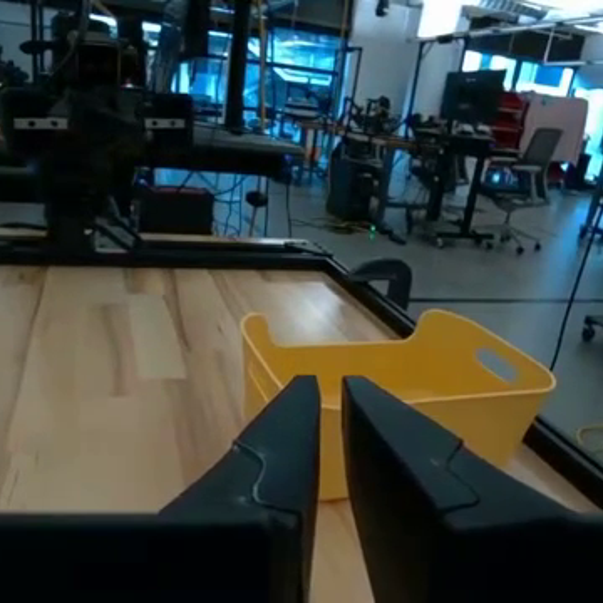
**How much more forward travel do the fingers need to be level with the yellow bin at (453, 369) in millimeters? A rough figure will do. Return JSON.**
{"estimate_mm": 314}

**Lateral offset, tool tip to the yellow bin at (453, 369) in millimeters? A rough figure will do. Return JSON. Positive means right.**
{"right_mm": 141}

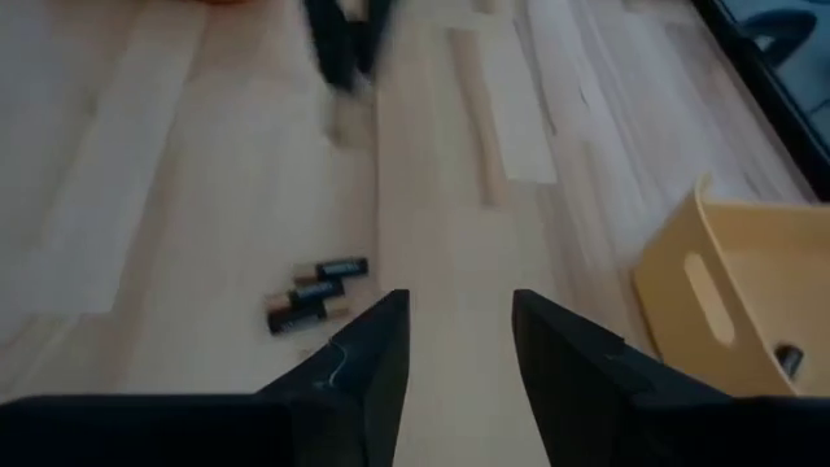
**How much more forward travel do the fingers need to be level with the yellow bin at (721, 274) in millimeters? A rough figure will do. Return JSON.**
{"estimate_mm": 88}

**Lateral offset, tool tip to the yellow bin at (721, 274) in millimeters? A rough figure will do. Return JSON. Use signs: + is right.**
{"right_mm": 136}

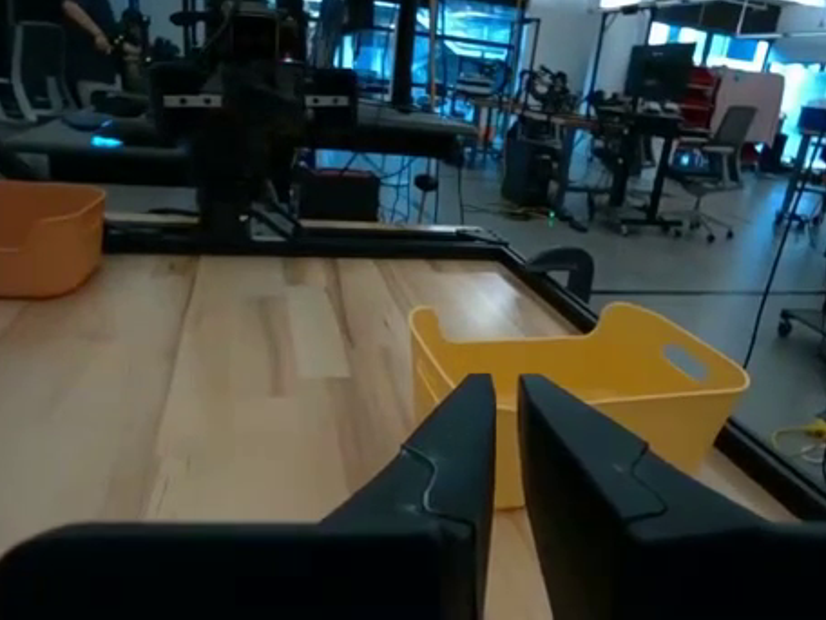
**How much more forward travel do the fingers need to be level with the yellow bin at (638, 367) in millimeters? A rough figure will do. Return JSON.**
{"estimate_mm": 314}

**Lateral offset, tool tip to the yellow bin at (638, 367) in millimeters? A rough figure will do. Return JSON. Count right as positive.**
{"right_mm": 141}

